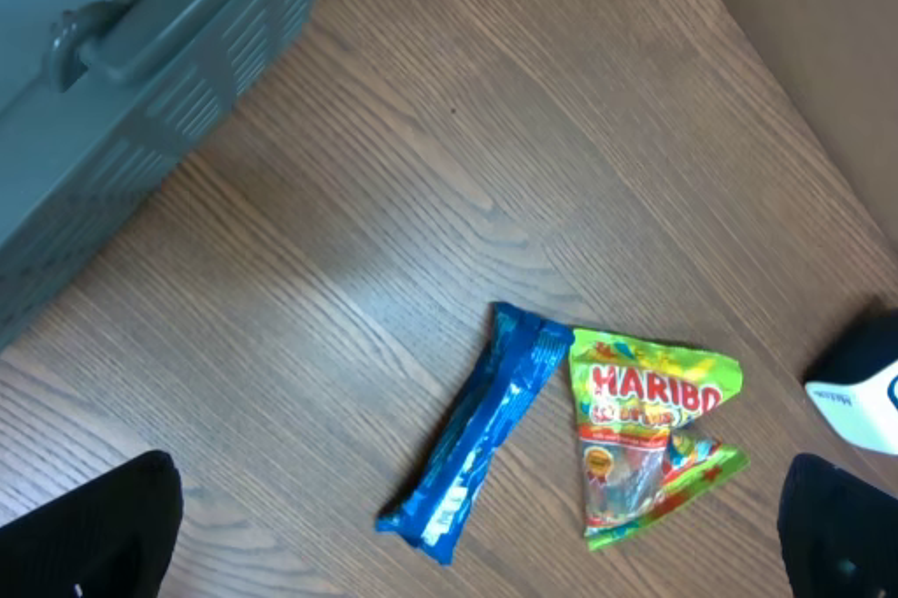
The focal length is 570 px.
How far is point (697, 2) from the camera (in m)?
0.45
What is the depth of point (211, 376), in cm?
38.0
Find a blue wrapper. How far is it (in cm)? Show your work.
Location: (530, 342)
Opposite edges: (412, 545), (537, 316)
Span in the image = √((537 - 412)² + (545 - 316)²) = 261 px
Physical span ≈ 18.5 cm
Depth = focal length × physical span / span in the image = 570 × 18.5 / 261 = 40.4 cm
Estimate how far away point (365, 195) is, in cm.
39.7
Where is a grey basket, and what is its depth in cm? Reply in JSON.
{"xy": [39, 160], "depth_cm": 16.2}
